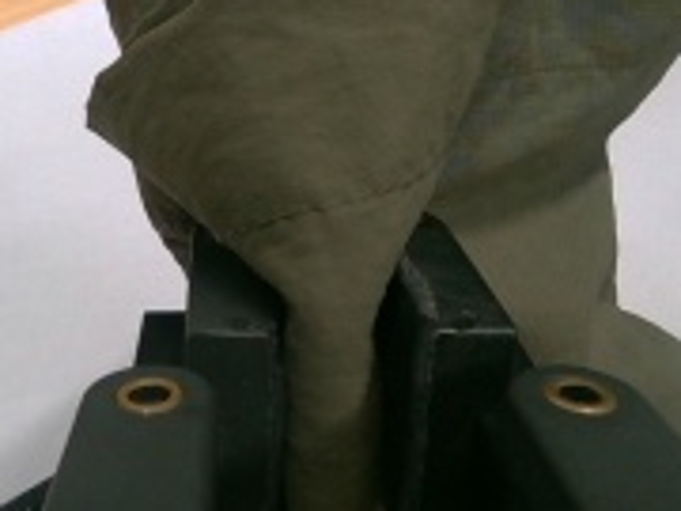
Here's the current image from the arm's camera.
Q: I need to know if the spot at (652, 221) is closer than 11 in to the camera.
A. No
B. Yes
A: A
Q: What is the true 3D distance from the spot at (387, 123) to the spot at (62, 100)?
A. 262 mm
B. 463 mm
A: A
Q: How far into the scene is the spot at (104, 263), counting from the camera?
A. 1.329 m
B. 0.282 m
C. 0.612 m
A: B
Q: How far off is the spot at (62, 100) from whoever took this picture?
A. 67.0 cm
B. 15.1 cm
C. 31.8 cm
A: C
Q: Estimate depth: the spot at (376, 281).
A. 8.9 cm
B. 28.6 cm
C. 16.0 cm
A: A
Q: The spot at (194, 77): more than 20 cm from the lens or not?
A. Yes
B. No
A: B
